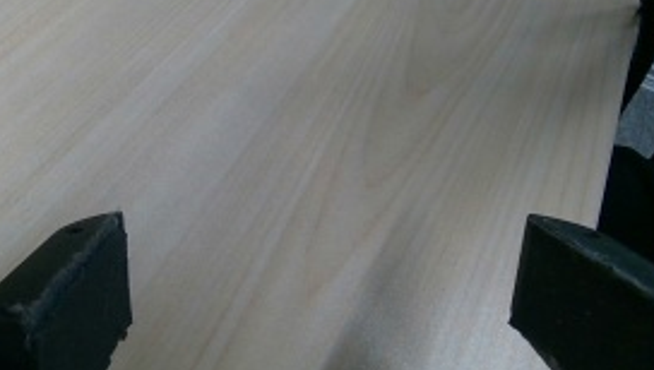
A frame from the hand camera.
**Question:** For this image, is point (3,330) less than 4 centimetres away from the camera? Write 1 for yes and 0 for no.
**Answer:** 0

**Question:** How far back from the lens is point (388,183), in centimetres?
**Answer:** About 16.3 centimetres

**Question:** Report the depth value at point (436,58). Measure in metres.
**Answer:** About 0.199 metres

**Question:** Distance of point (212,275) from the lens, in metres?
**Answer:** About 0.135 metres

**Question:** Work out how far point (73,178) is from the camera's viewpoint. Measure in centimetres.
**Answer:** About 14.0 centimetres

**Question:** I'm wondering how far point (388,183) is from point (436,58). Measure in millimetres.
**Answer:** About 62 millimetres

